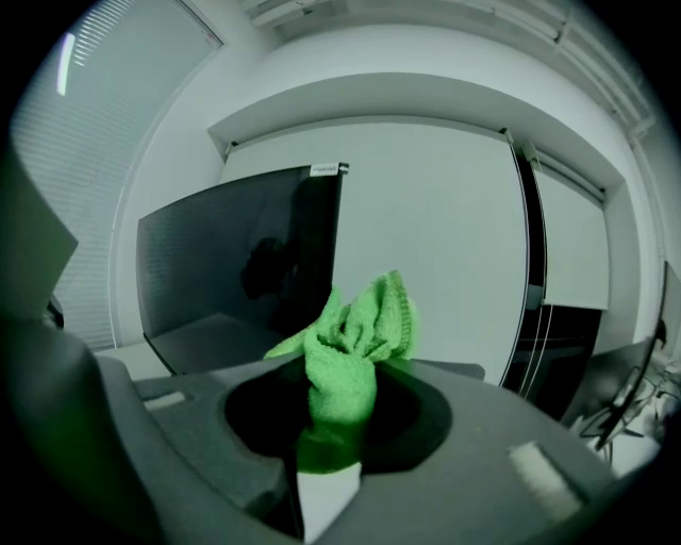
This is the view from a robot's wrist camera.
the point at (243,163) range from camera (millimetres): 606
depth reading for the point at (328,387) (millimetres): 64
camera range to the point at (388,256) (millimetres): 439
